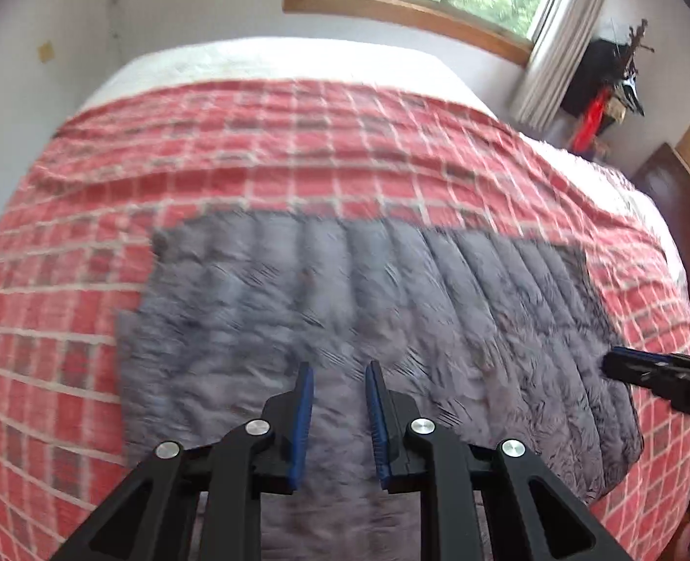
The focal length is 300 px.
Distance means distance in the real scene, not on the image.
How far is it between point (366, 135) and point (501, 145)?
26.2 centimetres

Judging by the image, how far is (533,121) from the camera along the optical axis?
147.7 centimetres

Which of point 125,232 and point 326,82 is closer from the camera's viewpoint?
point 125,232

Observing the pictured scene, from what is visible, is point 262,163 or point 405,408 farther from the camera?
point 262,163

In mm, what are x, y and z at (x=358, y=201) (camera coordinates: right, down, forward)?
(14, -84, 311)

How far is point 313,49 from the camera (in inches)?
23.83

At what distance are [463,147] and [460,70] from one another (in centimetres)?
146.0

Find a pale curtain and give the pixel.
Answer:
[555,42]

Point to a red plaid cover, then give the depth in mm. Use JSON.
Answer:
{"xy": [291, 155], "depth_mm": 335}

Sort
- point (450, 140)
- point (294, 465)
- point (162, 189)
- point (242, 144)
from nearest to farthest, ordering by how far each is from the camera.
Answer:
1. point (294, 465)
2. point (162, 189)
3. point (242, 144)
4. point (450, 140)

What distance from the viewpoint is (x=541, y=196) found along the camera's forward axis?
39.5 cm

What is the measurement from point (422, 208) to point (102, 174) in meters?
0.418

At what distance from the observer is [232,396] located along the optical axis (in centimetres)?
15.8

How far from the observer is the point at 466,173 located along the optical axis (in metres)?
0.362

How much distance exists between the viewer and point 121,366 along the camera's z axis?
0.164 m

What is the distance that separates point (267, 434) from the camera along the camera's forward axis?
0.231ft

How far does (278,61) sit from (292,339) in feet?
2.079

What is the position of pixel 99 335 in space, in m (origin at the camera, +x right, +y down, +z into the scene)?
(-0.218, 0.047, 0.196)

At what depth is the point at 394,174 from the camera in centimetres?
34.0

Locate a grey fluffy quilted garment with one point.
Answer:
(340, 302)
